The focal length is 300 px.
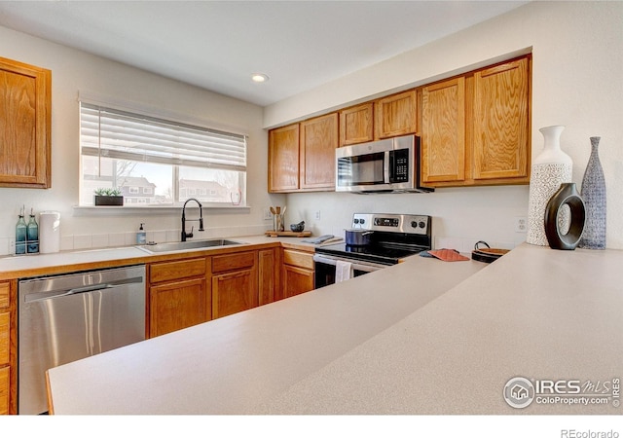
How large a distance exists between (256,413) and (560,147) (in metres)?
1.95

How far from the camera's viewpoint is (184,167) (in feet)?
9.80

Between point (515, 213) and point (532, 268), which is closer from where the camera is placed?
point (532, 268)

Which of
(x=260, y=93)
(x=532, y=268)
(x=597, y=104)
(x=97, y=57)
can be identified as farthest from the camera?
(x=260, y=93)

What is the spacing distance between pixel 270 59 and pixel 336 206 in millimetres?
1560

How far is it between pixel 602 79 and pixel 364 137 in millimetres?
1546

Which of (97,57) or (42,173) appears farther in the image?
(97,57)

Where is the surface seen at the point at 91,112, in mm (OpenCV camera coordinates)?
(-1772, -861, 2414)

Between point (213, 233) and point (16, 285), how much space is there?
5.41 ft

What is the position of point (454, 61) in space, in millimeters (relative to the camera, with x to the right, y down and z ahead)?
(983, -1083, 2061)

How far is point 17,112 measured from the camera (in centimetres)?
187

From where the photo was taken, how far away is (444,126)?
2189 mm

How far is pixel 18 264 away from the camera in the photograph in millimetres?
1753

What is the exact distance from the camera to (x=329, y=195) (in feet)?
11.0

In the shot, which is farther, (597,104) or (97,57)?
(97,57)

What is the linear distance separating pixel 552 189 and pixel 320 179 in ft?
6.42

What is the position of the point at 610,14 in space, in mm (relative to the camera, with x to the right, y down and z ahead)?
(1486, -1017, 1484)

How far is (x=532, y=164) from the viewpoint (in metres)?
1.57

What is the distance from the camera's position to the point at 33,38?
213cm

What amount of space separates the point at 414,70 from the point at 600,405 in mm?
2394

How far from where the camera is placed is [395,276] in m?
1.49

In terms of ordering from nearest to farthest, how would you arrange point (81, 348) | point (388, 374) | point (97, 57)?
point (388, 374) < point (81, 348) < point (97, 57)

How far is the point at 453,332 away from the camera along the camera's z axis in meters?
0.51
